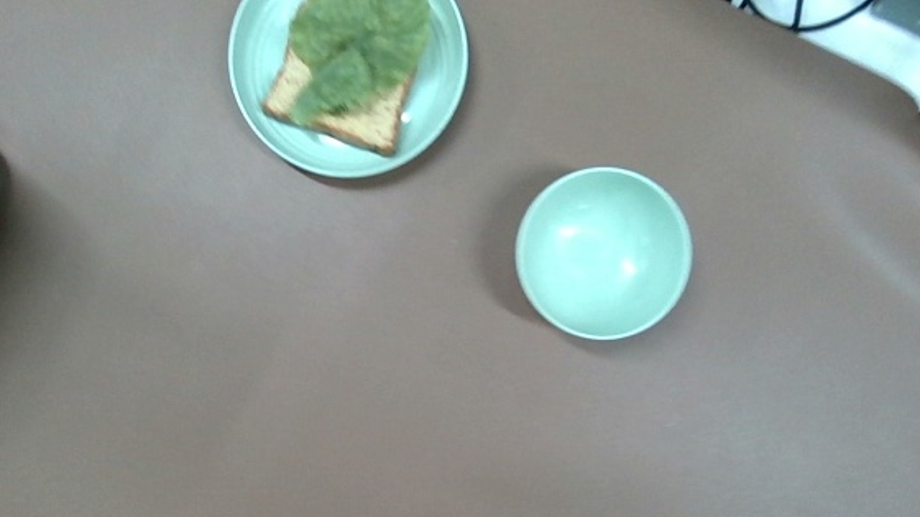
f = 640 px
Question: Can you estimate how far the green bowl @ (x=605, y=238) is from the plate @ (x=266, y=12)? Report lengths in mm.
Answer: 346 mm

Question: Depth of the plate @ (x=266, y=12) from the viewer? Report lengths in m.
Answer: 0.537 m

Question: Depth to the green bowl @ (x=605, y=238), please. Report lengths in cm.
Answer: 54.0 cm

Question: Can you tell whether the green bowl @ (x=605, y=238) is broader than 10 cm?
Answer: yes

